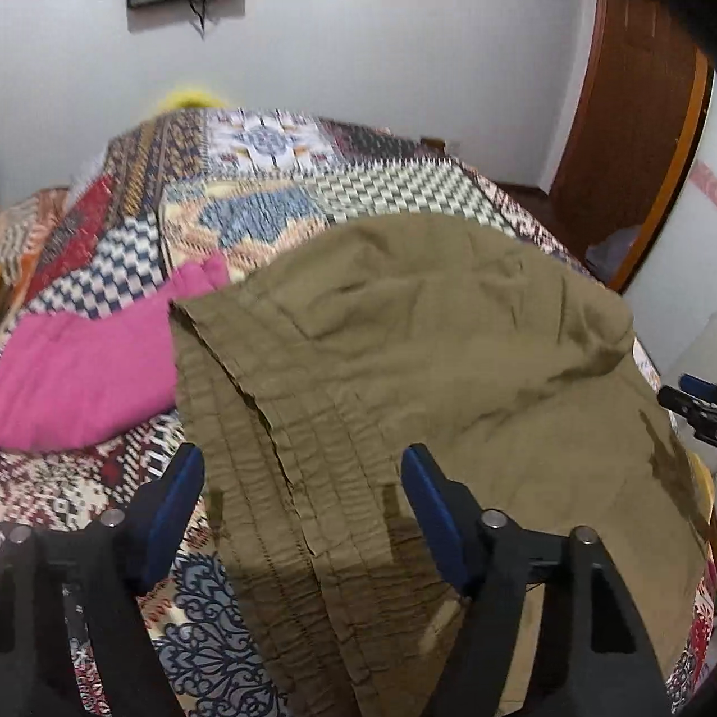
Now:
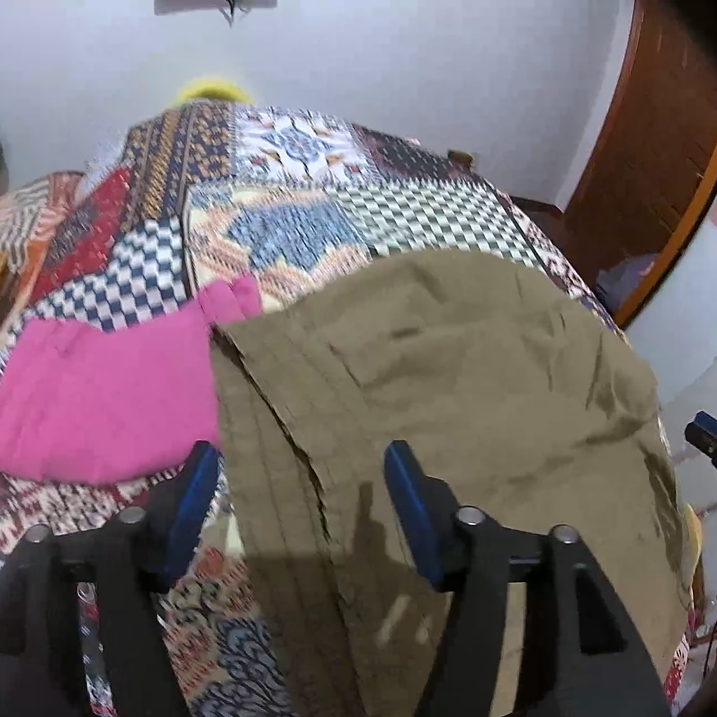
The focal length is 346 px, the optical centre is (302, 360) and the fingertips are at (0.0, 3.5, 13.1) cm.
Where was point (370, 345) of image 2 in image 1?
[318, 301]
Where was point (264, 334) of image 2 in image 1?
[217, 303]
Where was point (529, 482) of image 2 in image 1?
[502, 416]
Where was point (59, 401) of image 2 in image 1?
[47, 379]
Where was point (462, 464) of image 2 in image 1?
[424, 403]
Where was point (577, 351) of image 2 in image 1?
[539, 290]
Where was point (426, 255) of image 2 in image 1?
[378, 219]
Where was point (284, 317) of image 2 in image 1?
[237, 286]
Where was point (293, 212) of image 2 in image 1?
[258, 196]
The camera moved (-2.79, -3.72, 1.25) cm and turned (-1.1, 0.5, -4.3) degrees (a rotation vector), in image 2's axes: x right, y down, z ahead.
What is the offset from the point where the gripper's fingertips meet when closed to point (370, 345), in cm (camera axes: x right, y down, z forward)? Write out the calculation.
In image 1: (318, 301)
Lens distortion: small
Corrected for the turn = (318, 301) rotated by (1.1, -0.5, 4.3) degrees = (320, 295)
Parallax in x = 320 - 370 = -50 px
Pixels from centre = 320 - 302 = 18 px
Depth = (focal length * move right - pixels from centre * move ahead) / parallax = (346 * (-2.79) - 18 * 1.25) / (-50) = (-965.34 - 22.5) / (-50) = -987.84 / (-50) = 19.8 cm
Right of the camera = (x - centre x) * depth / focal length = (370 - 302) * 19.8 / 346 = 3.9 cm
Down from the camera = (y - centre y) * depth / focal length = (345 - 360) * 19.8 / 346 = -0.9 cm
From the fingertips = (right, down, depth) - fingertips = (3.9, -0.9, 19.8) - (0.0, 3.5, 13.1) = (3.9, -4.4, 6.7) cm
Would closing now pinch that exact spot? no
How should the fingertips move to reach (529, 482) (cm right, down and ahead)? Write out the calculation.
In image 1: (502, 416)
Lens distortion: too large to triangulate
Depth ≈ 16.6 cm
Right of the camera ≈ 13.7 cm
Down from the camera ≈ 7.4 cm
From the fingertips = (right, down, depth) - fingertips = (13.7, 7.4, 16.6) - (0.0, 3.5, 13.1) = (13.7, 3.9, 3.5) cm
Would closing now pinch that exact spot? no
